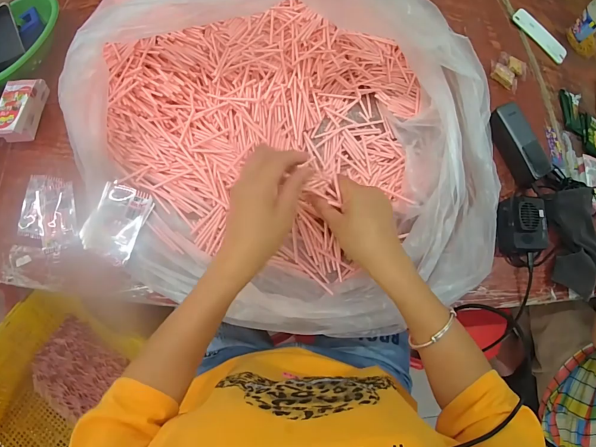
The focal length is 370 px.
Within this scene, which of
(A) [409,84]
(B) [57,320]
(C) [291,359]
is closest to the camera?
(C) [291,359]

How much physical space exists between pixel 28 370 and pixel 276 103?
3.164 feet

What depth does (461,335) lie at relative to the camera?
35.6cm

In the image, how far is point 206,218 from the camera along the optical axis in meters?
0.47

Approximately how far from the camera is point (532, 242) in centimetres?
45.9

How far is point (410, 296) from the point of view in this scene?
361 millimetres

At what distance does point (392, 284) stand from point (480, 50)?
523 mm

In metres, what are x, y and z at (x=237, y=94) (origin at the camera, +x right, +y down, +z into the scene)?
(-0.083, -0.183, 0.492)

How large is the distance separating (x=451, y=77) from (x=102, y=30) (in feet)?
1.58

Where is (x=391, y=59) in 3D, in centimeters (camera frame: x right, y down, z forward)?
(15.1, -25.6, 52.3)

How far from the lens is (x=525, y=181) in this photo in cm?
51.9

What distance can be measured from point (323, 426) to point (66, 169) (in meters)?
0.50

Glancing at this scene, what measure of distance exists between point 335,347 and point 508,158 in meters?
0.42

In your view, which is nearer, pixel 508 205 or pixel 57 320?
pixel 508 205

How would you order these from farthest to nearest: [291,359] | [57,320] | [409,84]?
[57,320], [409,84], [291,359]

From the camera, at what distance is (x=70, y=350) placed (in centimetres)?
81.5

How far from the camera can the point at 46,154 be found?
0.48 m

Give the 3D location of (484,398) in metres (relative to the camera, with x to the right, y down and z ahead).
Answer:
(0.202, 0.185, 0.321)

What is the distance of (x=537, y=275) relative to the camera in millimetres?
496

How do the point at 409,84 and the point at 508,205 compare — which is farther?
the point at 409,84

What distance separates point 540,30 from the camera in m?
0.61

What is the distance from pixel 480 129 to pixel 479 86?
0.06 m
